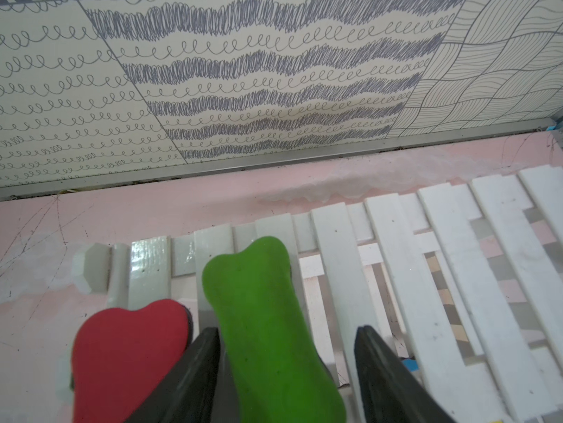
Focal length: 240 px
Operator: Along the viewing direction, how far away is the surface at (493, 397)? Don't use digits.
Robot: four inches
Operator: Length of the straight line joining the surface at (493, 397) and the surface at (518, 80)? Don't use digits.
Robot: twenty inches
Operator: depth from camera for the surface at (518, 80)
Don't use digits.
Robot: fifteen inches
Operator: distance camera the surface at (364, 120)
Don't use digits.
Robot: seventeen inches
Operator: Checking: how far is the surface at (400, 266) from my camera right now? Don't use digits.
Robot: five inches
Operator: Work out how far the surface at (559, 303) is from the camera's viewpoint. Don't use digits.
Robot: four inches
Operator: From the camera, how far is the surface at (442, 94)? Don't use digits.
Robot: sixteen inches
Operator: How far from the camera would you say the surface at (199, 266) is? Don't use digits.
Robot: five inches
